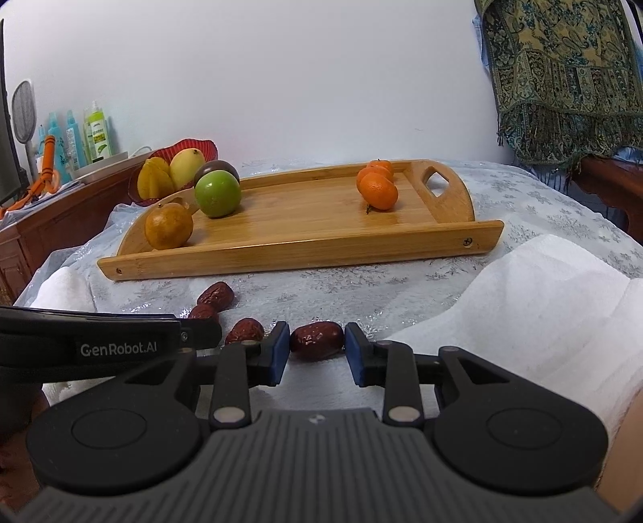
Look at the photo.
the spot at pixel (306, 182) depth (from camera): 44.6 cm
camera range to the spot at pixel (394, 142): 71.8 cm
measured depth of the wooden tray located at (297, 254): 23.0 cm
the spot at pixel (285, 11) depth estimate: 57.2 cm
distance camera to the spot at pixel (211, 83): 68.1 cm
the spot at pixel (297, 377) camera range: 14.4 cm
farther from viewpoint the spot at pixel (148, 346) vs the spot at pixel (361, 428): the spot at pixel (148, 346)
